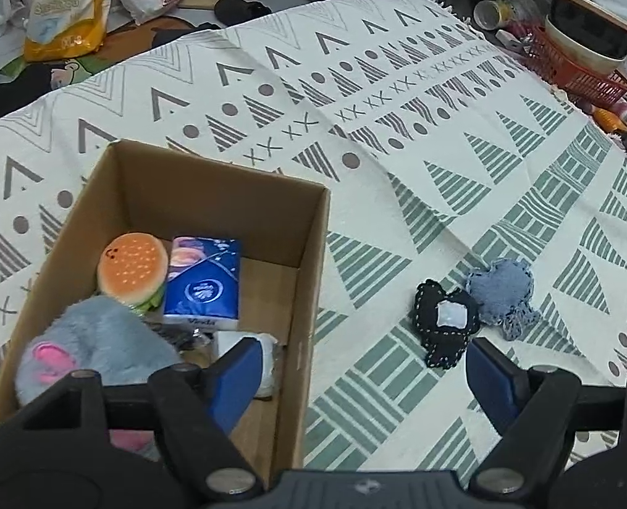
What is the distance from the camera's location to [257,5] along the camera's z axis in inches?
48.67

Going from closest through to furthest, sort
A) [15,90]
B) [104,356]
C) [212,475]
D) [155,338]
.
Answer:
[212,475]
[104,356]
[155,338]
[15,90]

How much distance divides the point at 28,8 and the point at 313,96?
1050 millimetres

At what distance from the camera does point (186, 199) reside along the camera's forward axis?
0.314 metres

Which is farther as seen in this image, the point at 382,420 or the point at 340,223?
the point at 340,223

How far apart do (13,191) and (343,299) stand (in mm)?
300

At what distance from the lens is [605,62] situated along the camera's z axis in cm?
55.9

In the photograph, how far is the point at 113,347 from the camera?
194 mm

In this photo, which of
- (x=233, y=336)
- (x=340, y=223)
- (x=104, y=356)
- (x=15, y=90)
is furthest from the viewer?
(x=15, y=90)

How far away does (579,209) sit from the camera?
477 mm

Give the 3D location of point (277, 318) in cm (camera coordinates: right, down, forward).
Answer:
(-2.6, 4.6, 33.2)

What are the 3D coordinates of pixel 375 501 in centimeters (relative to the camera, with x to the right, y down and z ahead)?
(0.8, 3.4, 5.7)

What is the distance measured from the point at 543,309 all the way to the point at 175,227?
0.322 meters

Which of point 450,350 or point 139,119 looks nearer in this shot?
point 450,350

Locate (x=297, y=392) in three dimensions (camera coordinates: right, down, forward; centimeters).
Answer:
(-0.9, 6.9, 22.5)

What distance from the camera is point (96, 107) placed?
0.397m

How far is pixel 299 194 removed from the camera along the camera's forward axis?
298mm

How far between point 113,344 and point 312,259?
0.131 m

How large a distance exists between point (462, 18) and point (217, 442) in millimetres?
908

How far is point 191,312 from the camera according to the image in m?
0.293

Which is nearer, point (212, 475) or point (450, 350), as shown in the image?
point (212, 475)

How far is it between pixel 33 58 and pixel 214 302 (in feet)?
3.641

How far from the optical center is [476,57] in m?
0.601
